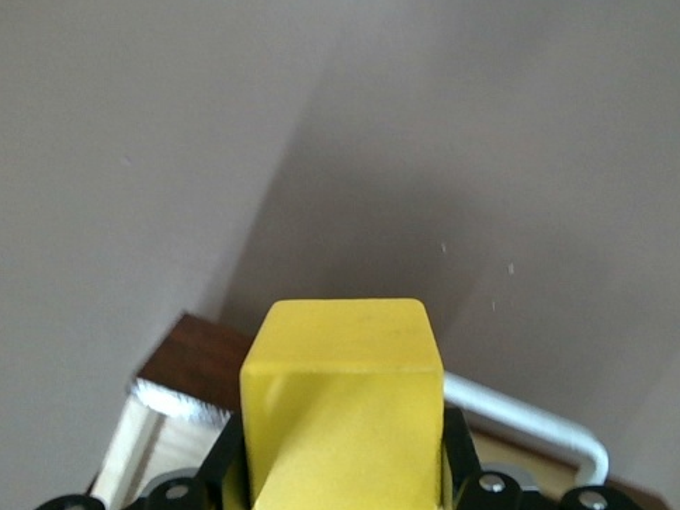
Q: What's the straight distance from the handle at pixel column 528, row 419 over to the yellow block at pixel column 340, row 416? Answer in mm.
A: 176
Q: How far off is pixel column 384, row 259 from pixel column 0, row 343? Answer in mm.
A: 301
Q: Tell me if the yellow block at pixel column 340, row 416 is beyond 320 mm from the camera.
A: No
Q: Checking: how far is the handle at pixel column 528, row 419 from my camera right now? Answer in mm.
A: 276
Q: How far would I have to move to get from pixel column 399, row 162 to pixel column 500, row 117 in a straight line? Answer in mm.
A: 78
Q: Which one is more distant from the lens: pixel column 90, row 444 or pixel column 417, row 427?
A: pixel column 90, row 444
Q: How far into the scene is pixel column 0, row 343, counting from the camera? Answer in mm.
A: 437
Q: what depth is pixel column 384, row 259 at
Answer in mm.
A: 409
